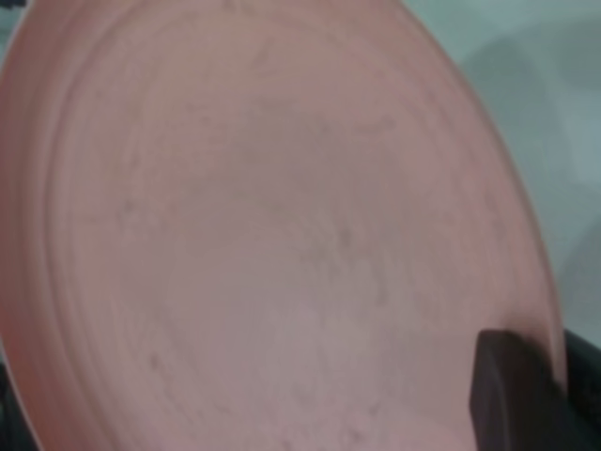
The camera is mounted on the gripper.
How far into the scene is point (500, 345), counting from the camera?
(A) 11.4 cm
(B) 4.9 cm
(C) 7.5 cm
A
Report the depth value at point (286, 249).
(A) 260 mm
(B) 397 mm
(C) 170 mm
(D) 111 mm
C
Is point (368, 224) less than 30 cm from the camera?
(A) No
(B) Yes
B
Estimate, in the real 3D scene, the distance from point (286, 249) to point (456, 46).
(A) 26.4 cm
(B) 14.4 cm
B
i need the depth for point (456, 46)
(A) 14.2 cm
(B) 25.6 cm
B
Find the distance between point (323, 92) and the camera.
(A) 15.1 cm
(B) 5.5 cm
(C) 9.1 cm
A
